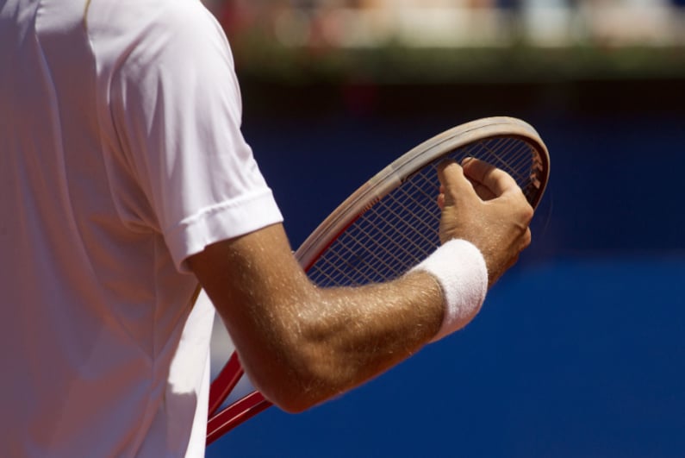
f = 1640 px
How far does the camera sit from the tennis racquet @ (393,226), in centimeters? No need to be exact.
172 centimeters.
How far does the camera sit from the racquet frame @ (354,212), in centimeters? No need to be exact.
155 centimeters.
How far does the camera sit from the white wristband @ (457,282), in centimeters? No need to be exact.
135 centimeters.
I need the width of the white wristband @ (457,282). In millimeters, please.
74 millimeters.
